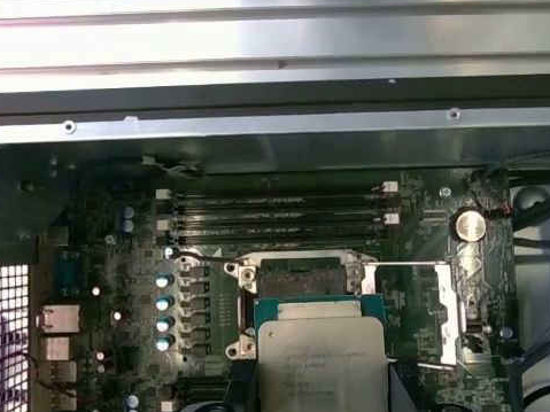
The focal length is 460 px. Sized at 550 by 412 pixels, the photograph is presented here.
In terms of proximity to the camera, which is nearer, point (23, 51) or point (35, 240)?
point (35, 240)

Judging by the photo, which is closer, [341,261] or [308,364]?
[308,364]

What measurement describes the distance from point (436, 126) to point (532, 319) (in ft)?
0.717

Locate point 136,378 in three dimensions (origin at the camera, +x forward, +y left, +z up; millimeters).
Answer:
(308, 93, -115)

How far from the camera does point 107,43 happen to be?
13.54 inches

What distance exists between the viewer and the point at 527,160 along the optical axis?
0.963ft

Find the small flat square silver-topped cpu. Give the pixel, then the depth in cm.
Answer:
[320, 388], 15.2 cm

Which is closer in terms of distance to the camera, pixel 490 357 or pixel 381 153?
pixel 381 153

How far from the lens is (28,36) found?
1.145 ft

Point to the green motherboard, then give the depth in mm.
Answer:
(103, 269), 315 mm

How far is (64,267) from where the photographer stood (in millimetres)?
309

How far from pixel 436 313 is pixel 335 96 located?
0.196 metres

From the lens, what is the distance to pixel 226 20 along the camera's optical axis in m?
0.339

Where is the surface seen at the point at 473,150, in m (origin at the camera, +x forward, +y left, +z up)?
(0.257, -0.114, 0.032)

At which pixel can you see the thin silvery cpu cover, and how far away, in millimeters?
[449, 315], 298 millimeters

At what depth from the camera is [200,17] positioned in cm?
34.0

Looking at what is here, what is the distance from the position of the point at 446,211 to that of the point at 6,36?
34.9cm

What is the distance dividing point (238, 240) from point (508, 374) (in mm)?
200

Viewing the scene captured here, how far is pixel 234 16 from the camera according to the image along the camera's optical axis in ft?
1.112

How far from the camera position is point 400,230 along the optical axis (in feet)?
0.998
